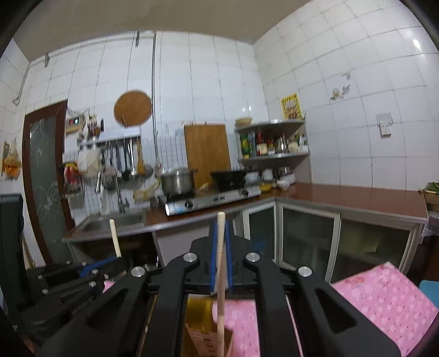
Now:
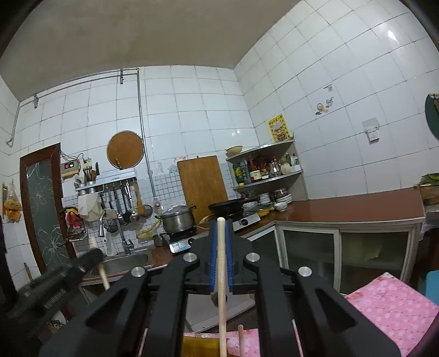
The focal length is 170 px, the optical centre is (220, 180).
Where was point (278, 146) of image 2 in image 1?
[289, 125]
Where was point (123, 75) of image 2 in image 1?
[139, 37]
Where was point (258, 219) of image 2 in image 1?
[259, 192]
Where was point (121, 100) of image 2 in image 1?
[135, 61]
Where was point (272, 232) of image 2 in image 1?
[271, 208]
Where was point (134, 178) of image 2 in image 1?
[139, 138]
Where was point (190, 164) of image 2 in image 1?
[197, 130]
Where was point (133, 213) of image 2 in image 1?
[133, 172]
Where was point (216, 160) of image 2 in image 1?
[223, 129]
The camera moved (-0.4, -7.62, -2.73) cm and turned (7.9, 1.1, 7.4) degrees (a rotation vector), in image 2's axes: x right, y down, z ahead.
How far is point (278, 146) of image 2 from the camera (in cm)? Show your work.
In image 1: (289, 125)
Lens distortion: too large to triangulate
Depth ≈ 162.5 cm
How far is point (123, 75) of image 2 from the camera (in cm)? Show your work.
In image 1: (139, 37)
Lens distortion: too large to triangulate
Depth ≈ 141.4 cm
